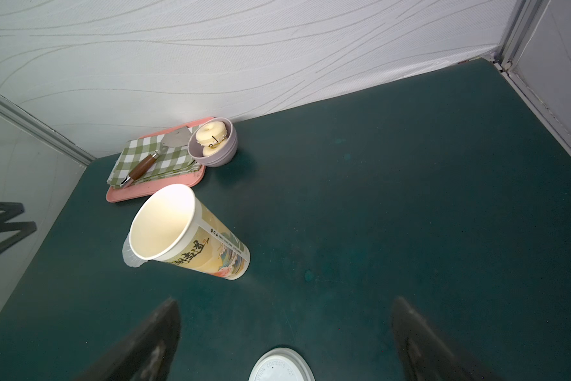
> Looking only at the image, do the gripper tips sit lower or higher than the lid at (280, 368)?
higher
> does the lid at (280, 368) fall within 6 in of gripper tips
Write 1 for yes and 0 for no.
0
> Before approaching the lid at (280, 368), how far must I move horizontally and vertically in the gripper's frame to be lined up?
0.1 in right; 9.1 in down
